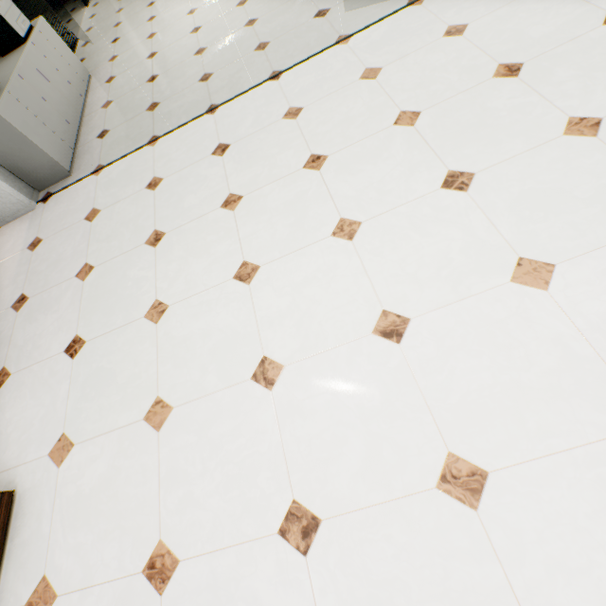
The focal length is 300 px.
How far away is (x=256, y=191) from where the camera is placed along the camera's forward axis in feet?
8.11

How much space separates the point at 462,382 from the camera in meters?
1.43

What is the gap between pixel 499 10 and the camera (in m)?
2.49

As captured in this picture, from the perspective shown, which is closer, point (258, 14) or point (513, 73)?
point (513, 73)

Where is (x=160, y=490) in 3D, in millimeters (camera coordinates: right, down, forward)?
(-784, 1028, 1666)

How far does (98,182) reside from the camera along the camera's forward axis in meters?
3.37

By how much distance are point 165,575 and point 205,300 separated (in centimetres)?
150

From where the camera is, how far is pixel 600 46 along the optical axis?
6.61 ft

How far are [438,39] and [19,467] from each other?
4.56 metres

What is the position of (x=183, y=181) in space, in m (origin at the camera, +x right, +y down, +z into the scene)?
(-1.13, -1.15, 2.86)

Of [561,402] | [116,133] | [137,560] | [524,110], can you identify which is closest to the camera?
[561,402]

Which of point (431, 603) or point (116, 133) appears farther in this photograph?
point (116, 133)

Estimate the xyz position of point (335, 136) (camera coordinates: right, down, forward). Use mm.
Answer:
(265, -1348, 2457)

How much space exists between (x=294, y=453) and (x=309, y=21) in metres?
4.38

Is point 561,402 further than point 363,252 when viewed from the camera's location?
No

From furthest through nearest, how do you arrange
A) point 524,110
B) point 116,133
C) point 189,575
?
point 116,133
point 524,110
point 189,575

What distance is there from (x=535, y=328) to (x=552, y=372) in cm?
21

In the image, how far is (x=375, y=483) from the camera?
4.50ft

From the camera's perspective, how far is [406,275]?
175 cm

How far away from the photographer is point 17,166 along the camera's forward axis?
3.41 metres

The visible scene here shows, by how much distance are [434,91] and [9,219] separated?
4685mm

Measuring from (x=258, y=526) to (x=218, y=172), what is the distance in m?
2.65

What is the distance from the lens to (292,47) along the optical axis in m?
3.29
